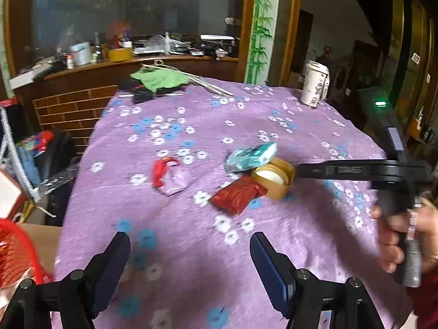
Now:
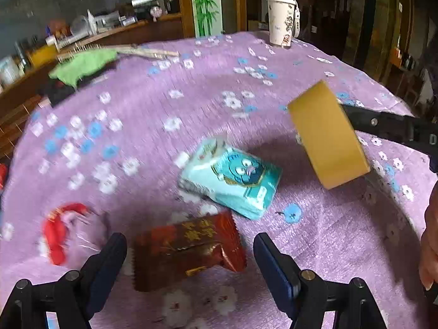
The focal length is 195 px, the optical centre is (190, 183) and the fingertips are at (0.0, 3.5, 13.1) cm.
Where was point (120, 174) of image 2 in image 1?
[195, 157]
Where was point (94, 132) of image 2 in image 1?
[174, 129]
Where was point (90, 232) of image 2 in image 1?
[184, 175]
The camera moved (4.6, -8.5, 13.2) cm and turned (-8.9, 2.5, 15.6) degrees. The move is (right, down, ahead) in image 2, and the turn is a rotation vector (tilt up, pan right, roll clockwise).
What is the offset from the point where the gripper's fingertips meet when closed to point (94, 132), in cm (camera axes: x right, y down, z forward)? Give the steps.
Same point in image 1: (174, 129)
Lens distortion: too large to triangulate
Depth: about 23.6 cm
Right of the camera: about -13.1 cm
Down from the camera: about -6.9 cm
From the fingertips = (right, down, depth) - fingertips = (-13.1, -6.9, 23.6) - (0.0, 3.5, 13.1) = (-13.1, -10.4, 10.5) cm
Between the fingers? no
